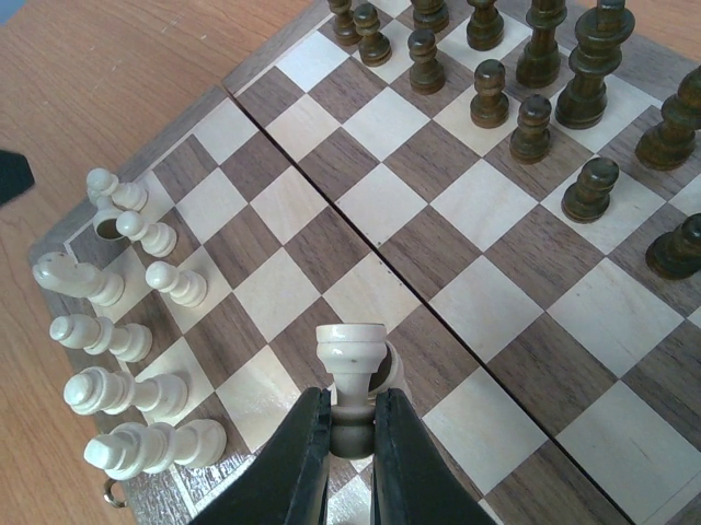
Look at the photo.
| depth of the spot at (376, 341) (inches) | 3.5 |
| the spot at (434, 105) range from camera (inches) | 7.6 |
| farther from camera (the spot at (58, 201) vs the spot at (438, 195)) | spot at (58, 201) |
